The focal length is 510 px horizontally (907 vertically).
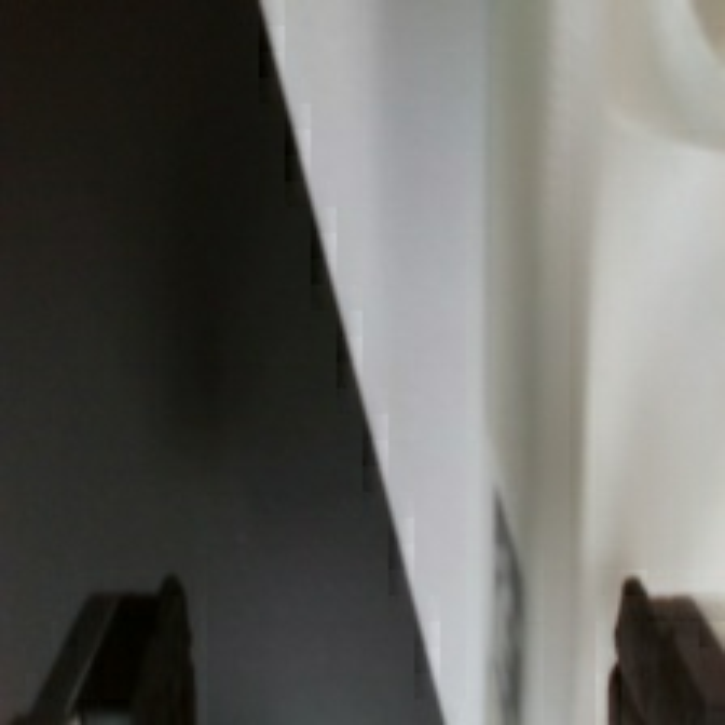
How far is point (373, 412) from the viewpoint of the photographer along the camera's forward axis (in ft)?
0.311

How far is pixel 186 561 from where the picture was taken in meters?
0.101

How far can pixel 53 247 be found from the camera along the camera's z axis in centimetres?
9.3

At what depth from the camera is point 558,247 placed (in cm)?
8.8

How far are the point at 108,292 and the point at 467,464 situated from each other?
0.225ft

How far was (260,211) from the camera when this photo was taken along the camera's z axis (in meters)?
0.090

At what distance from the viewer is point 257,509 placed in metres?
0.099

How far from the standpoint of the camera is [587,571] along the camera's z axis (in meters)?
0.096

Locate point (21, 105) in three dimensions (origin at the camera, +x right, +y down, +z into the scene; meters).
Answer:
(-0.061, -0.025, 0.090)

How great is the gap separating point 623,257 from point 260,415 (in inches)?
2.61

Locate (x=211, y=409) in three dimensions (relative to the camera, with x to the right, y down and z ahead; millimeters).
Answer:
(-29, 6, 96)

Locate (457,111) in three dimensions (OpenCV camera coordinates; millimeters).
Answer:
(15, -23, 86)

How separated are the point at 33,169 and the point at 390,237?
6.4 cm

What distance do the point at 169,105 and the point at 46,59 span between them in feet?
0.072

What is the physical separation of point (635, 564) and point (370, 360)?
0.177 feet

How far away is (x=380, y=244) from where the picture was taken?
0.295 feet

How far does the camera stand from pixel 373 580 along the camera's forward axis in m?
0.100

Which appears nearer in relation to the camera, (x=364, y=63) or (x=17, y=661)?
(x=364, y=63)

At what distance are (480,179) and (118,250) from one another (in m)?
0.065
